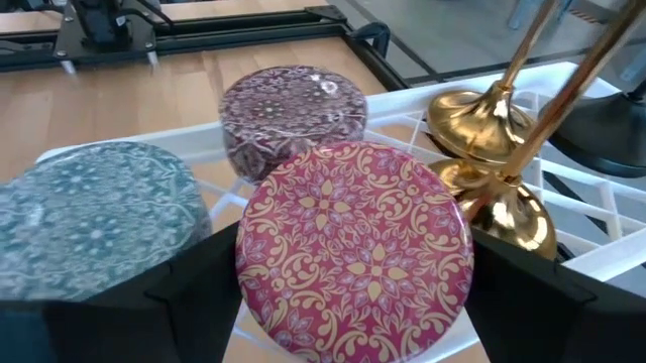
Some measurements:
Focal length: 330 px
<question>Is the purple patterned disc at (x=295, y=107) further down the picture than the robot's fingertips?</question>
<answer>no</answer>
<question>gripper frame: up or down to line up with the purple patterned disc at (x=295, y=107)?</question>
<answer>up</answer>
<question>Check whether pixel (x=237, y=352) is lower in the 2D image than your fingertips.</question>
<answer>yes</answer>
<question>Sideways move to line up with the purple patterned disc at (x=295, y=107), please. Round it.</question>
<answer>left 2 centimeters</answer>
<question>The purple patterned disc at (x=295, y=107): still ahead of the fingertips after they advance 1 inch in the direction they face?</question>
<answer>yes</answer>
